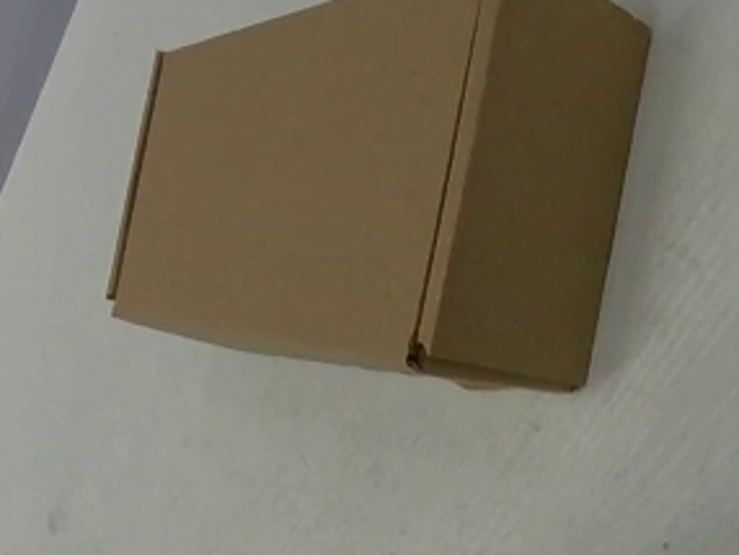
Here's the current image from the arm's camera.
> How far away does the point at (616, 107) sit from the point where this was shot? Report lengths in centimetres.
approximately 24.0 cm
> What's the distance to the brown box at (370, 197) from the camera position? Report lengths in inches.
approximately 9.4 in
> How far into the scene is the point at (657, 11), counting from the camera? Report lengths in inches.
approximately 9.7 in
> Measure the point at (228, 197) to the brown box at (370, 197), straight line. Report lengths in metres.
approximately 0.073 m
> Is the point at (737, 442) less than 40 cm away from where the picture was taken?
yes
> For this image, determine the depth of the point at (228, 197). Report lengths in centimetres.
approximately 30.0 cm
